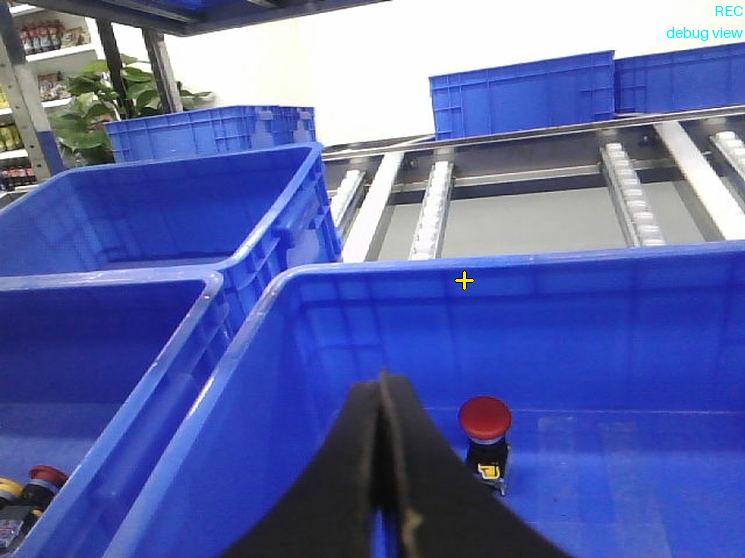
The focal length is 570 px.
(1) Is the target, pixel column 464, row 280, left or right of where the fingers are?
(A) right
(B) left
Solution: A
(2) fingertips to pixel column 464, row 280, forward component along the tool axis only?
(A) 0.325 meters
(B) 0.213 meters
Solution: A
